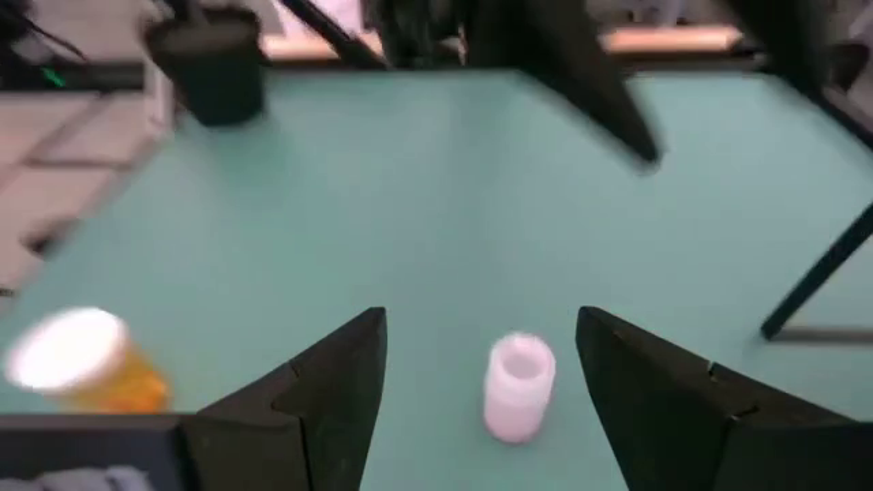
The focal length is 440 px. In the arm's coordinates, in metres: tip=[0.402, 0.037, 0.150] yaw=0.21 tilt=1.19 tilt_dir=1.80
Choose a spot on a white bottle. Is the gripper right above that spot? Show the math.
White bottle: pixel (520, 386)
Going straight down, the gripper lands: below the picture
Gap right in the picture ~ 0.021 m
Gap up in the picture ~ 0.037 m
Picture right, in the arm's axes = (cos(yaw), sin(yaw)) = (cos(0.21), sin(0.21)) = (0.978, 0.208)
Picture up, in the arm's axes = (-sin(yaw), cos(yaw)) = (-0.208, 0.978)
Move = gap right * picture right + gap up * picture up = 0.021 * (0.978, 0.208) + 0.037 * (-0.208, 0.978) = (0.013, 0.041) m
Goal = tip + move = (0.402, 0.037) + (0.013, 0.041) = (0.415, 0.078) m
Distance to move = sqrt(0.013**2 + 0.041**2) = 0.043 m
Lined up (within 0.02 m)? 0.043 >= 0.02, so no
